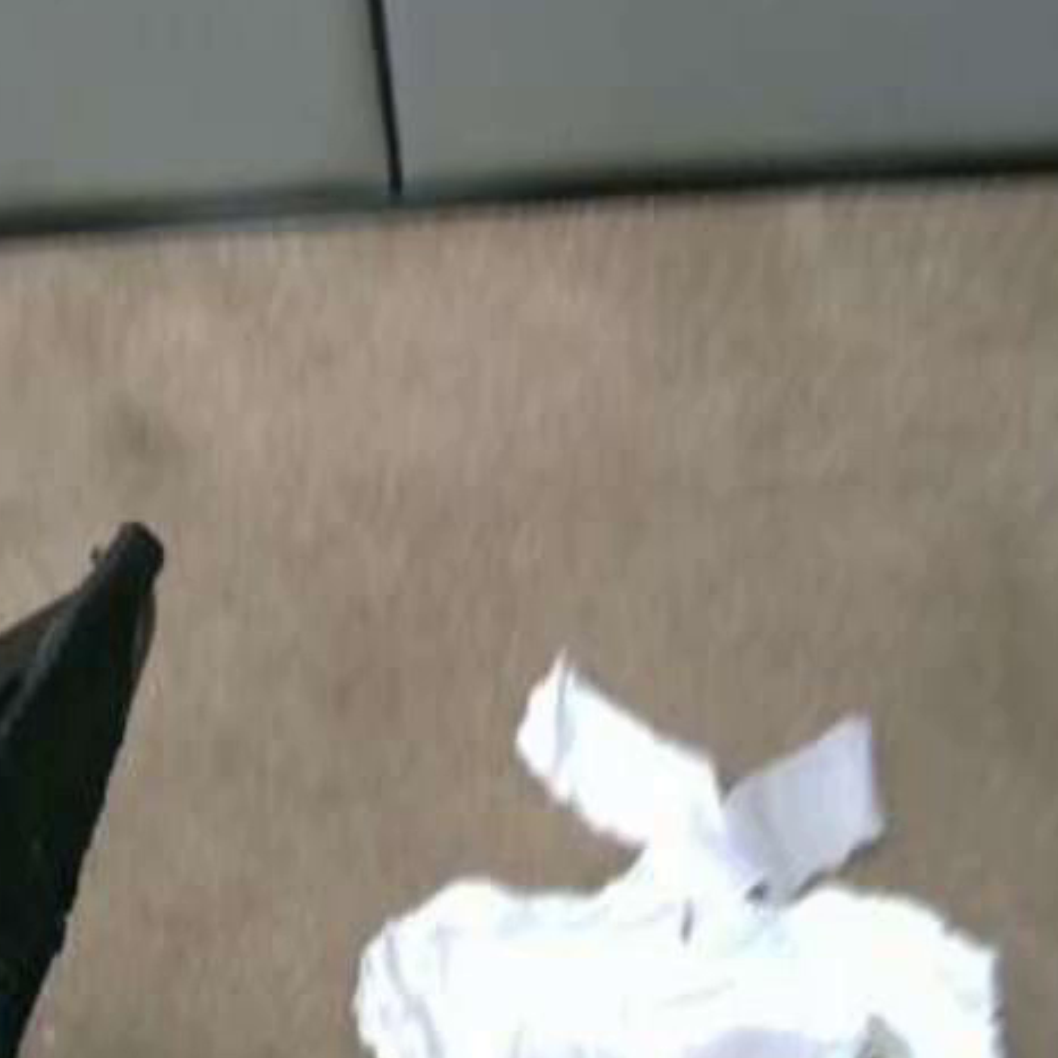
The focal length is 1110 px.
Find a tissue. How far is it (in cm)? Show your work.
Pixel: (661, 1000)
Edges: (364, 1046), (848, 885)
Span in the image = sqrt((848 - 364)^2 + (1046 - 885)^2) = 510 px
Actual span: about 16.3 cm
Depth = focal length * actual span / span in the image = 1110 * 16.3 / 510 = 35.5 cm
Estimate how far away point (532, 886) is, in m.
0.39
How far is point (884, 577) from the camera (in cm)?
45.3
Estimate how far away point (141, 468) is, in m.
0.51
